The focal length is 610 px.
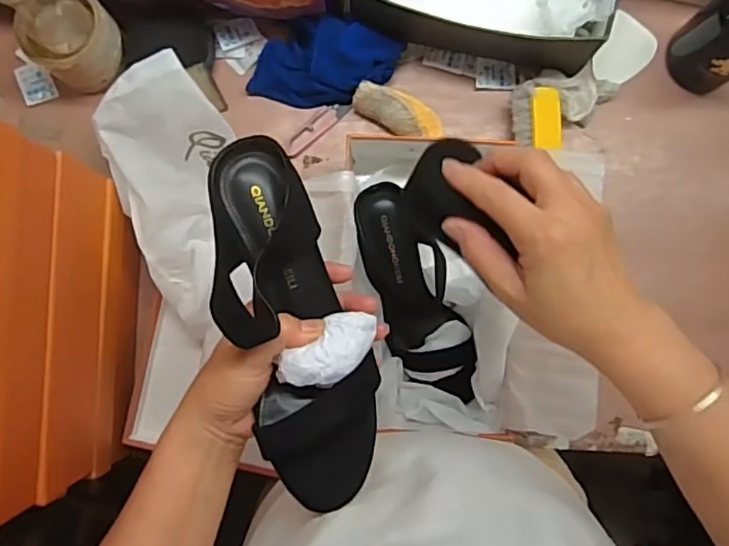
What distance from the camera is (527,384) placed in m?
0.56

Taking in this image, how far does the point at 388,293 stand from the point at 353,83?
0.23m

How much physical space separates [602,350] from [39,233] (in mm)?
414

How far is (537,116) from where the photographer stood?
629 mm

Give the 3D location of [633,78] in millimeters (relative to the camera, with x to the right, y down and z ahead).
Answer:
(295, -214, 666)

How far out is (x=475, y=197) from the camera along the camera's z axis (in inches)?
13.87

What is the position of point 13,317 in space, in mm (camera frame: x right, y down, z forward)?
(-251, 32, 434)

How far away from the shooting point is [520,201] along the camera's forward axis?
340 mm

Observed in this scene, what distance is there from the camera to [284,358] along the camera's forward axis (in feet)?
1.27

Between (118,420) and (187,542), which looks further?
(118,420)

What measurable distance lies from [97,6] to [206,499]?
0.49 metres

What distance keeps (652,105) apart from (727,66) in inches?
3.24

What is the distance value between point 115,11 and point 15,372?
393 mm

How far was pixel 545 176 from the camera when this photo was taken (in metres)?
0.35

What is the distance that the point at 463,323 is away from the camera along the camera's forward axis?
0.64 metres

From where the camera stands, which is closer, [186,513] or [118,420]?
[186,513]

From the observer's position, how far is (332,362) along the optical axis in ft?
1.28

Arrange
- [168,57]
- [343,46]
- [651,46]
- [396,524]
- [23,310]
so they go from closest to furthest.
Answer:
[396,524], [23,310], [168,57], [343,46], [651,46]

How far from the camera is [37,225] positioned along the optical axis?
0.47 metres

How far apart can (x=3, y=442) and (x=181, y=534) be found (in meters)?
0.15

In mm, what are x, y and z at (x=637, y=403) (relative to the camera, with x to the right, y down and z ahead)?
(164, 79, 365)

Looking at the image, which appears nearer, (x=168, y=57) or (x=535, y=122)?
(x=168, y=57)

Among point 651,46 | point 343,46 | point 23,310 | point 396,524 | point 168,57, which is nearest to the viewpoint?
point 396,524
